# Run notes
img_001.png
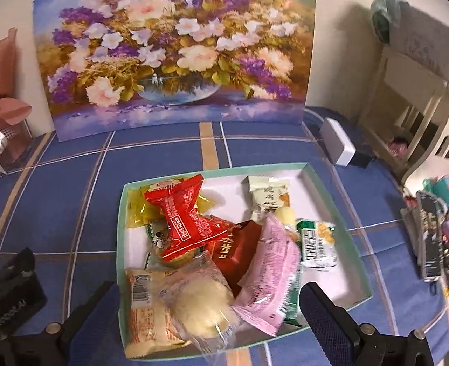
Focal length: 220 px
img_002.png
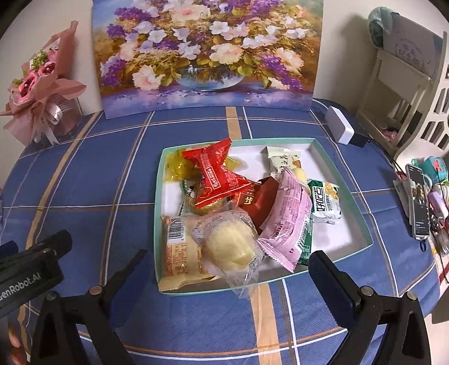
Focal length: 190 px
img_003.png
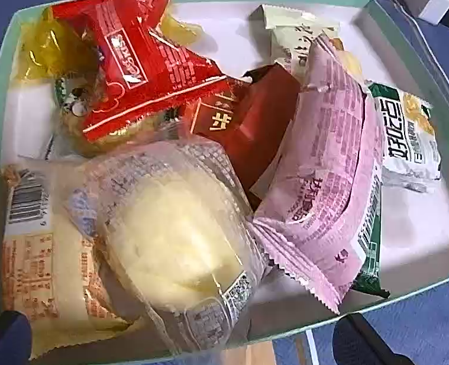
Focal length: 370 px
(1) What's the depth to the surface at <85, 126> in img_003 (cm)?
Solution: About 16.6 centimeters from the camera.
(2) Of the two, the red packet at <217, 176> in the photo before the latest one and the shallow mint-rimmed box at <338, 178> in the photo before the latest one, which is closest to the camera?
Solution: That would be the red packet.
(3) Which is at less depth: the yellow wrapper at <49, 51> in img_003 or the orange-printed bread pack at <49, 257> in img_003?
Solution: The orange-printed bread pack is the nearer one.
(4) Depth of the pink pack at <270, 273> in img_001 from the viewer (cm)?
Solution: About 17.2 centimeters.
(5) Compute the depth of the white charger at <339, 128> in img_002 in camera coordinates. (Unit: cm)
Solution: Looks like 36.9 centimeters.
